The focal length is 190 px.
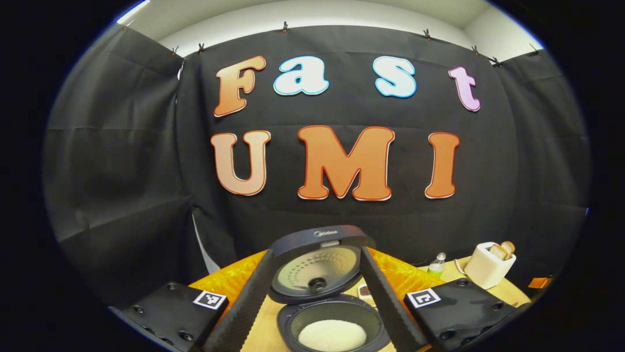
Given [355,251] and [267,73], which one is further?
[267,73]

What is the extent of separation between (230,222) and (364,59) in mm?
1131

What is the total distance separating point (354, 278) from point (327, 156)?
0.49 m

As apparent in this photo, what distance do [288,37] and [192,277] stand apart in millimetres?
1586

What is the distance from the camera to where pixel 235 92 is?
728 millimetres

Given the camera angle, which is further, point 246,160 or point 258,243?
point 258,243

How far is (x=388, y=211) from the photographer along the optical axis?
70.0 centimetres

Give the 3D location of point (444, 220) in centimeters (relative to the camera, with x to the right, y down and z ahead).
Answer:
(60.4, 23.4, 66.2)

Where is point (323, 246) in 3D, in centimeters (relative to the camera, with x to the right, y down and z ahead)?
(1.7, 12.7, 27.2)

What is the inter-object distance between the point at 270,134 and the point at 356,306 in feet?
2.41

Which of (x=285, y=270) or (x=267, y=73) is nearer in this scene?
(x=285, y=270)

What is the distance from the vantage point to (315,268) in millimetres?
326

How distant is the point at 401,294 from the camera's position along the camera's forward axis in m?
0.07

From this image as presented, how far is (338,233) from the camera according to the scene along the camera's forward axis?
0.936ft

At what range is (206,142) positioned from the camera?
0.84m

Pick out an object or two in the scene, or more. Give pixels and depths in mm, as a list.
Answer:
- open rice cooker (329, 302): 348 mm

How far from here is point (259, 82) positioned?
707 mm

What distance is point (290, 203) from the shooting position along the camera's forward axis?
0.76 meters
